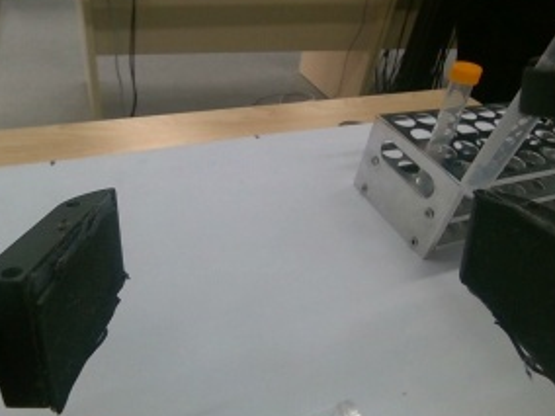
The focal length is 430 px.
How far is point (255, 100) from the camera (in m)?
2.106
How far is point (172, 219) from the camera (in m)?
0.335
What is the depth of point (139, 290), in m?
0.278
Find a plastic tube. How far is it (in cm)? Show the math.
Position in the image: (466, 73)
Endpoints: (437, 158), (469, 64)
Size in the image = sqrt((469 - 437)**2 + (158 - 64)**2) = 99 px
Physical size ~ 7.2 cm
Distance = focal length * physical size / size in the image = 430 * 7.2 / 99 = 31.3 cm
